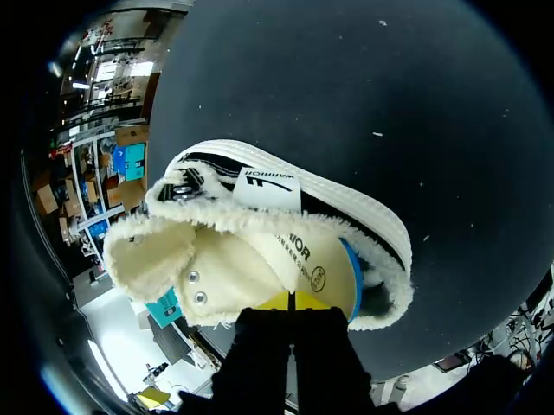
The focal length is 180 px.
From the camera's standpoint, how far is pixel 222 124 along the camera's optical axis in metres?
0.169

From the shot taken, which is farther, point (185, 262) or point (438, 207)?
point (185, 262)

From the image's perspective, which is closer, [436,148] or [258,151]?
[436,148]

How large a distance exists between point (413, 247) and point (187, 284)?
166mm

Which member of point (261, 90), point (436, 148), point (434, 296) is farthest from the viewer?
point (261, 90)

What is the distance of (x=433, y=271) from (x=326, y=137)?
0.128 m

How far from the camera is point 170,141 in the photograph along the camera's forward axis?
0.253 meters

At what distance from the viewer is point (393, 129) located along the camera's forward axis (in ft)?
0.300

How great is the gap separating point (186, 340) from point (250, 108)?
3.174 metres

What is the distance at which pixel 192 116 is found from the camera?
0.644ft

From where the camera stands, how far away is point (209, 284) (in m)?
0.118

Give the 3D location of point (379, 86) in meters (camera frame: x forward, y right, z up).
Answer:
(0.084, 0.060, 0.089)

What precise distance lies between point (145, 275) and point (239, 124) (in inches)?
6.11

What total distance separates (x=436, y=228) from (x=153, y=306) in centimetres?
62.6

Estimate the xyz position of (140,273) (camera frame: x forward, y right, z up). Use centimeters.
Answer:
(8.7, -9.8, -3.5)

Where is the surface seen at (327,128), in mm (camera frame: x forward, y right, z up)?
(116, 27, 66)

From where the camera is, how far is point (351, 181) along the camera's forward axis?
11.9cm

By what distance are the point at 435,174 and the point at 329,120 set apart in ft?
0.267

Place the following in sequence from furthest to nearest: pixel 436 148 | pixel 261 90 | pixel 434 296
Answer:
pixel 261 90 → pixel 434 296 → pixel 436 148

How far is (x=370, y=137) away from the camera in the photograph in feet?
0.334

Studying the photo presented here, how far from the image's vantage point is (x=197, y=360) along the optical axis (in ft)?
3.771

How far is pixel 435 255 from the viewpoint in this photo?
0.097 meters
